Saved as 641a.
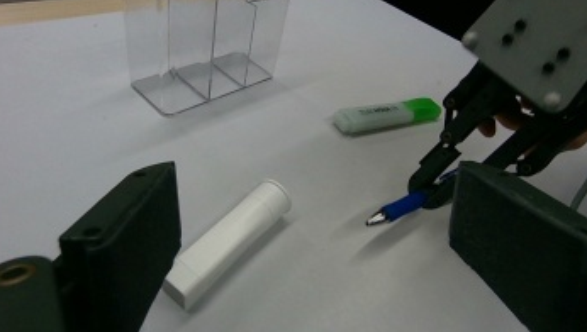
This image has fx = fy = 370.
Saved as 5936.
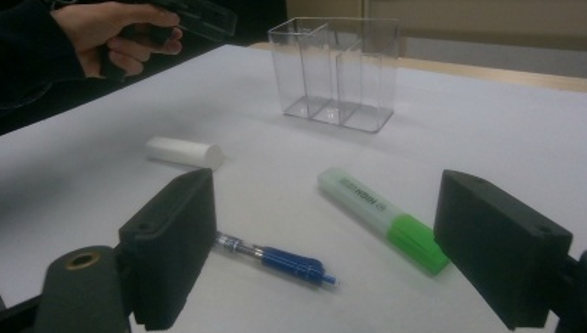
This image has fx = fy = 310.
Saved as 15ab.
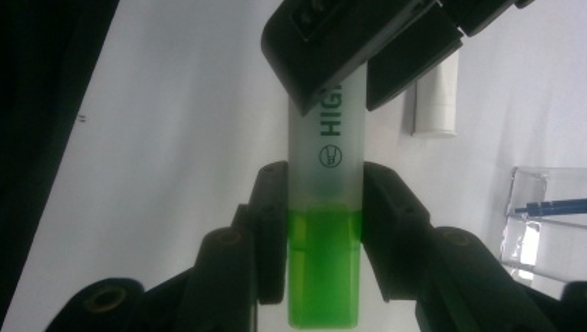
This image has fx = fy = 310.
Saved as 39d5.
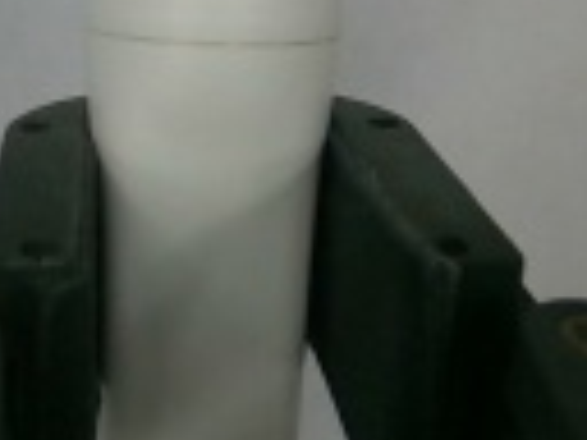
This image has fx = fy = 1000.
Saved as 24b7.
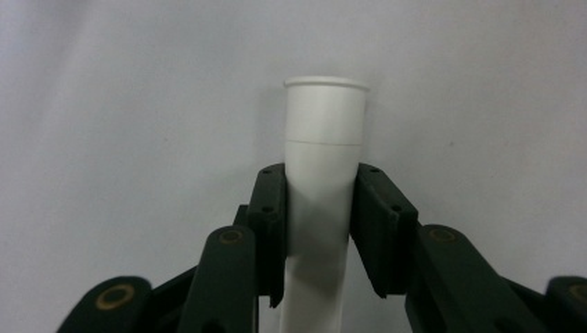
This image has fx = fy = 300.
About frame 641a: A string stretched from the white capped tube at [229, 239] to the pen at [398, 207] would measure 4.4 in.
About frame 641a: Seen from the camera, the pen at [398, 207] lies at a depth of 9.5 in.
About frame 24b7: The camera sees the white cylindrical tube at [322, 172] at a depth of 3.0 in.
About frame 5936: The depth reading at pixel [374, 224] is 8.9 in.
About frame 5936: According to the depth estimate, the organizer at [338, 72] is 12.3 in from the camera.
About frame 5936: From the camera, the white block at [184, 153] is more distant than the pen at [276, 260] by 4.2 in.
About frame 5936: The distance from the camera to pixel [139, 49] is 13.6 in.
